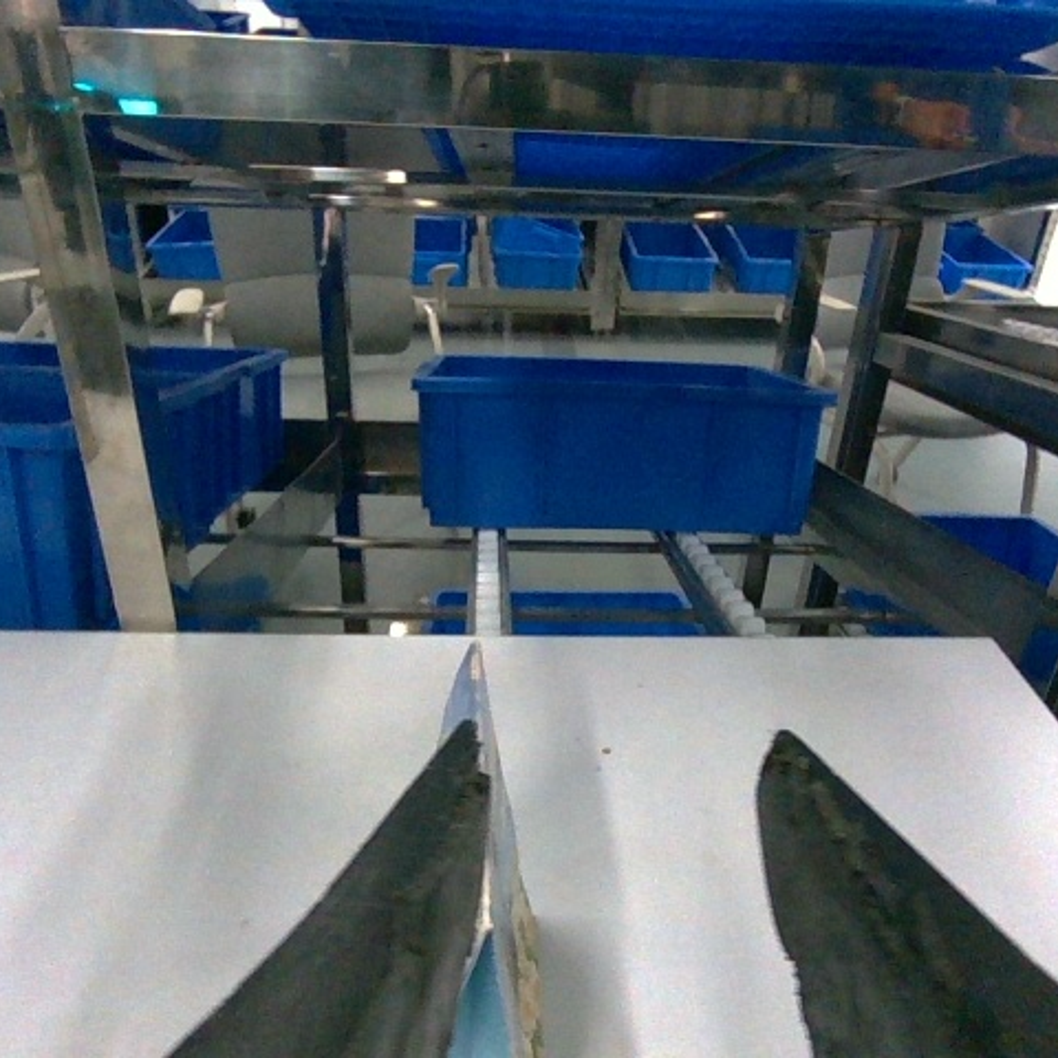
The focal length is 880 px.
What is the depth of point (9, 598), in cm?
63.2
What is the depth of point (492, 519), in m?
0.989
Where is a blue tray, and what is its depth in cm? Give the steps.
Location: (538, 441)
Edges: (423, 441), (815, 448)
Size in the image = √((815 - 423)² + (448 - 441)²) = 392 px
Physical size ≈ 43.0 cm
Depth = focal length · physical size / size in the image = 880 · 43.0 / 392 = 96.5 cm
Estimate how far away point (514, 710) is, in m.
0.519
